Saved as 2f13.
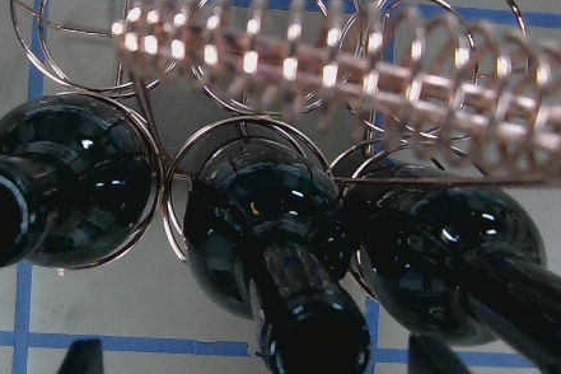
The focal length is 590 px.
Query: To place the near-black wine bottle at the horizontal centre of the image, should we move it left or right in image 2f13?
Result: right
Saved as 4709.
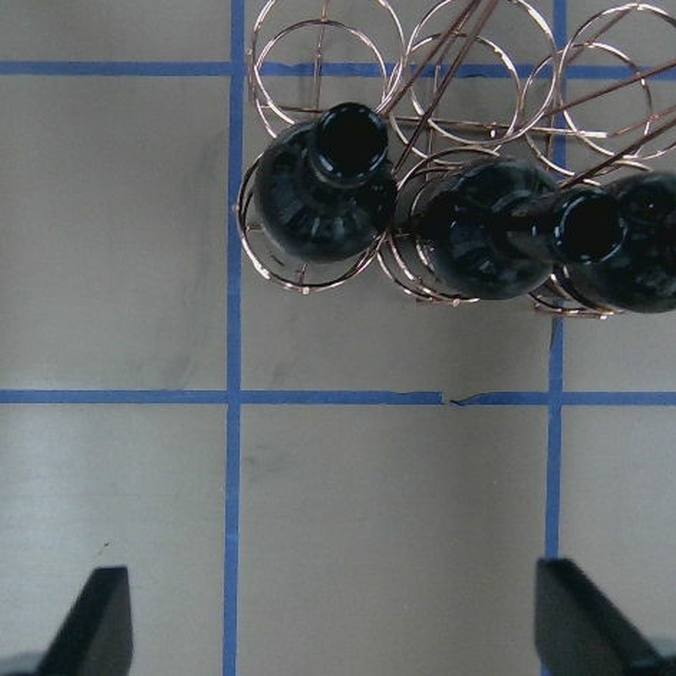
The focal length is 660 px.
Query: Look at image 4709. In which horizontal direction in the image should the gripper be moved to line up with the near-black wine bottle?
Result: right
